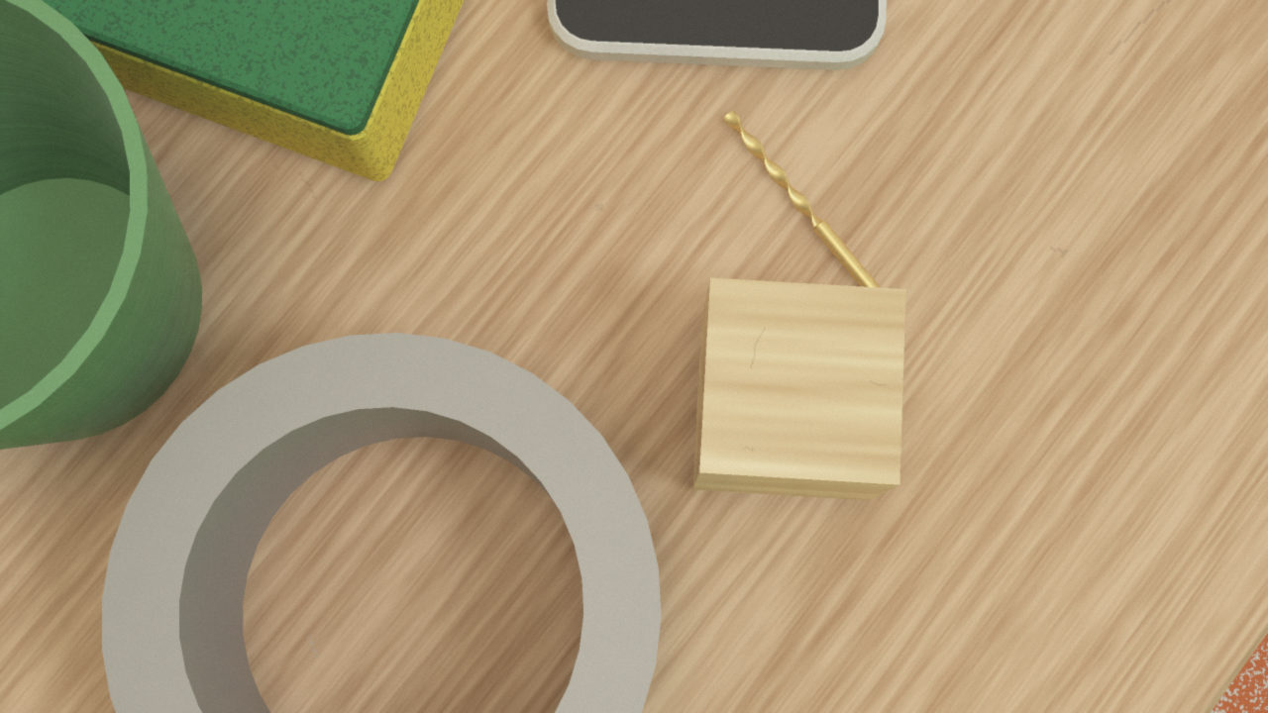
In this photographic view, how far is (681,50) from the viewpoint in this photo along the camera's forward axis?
352 millimetres

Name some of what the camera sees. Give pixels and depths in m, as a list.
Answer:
- block [799,389]: 0.307 m

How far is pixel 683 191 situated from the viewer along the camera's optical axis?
0.354 metres

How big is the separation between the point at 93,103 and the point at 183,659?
10.8cm

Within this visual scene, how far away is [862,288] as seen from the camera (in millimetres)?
310

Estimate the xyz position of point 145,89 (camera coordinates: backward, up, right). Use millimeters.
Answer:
(-349, 60, -110)

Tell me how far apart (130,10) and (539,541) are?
0.462 feet

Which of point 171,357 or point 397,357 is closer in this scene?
point 397,357

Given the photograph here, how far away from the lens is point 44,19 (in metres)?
0.274

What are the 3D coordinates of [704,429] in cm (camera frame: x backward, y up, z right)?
(-30.5, -1.4, 1.4)

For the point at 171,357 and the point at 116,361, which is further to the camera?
the point at 171,357

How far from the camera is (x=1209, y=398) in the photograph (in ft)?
1.135

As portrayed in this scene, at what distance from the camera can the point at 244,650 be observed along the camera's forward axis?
335mm

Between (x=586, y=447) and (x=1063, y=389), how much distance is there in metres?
0.117

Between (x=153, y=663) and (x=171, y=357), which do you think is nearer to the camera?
(x=153, y=663)

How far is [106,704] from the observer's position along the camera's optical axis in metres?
0.335

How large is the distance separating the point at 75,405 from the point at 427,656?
0.314 feet

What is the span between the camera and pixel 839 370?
30.7cm
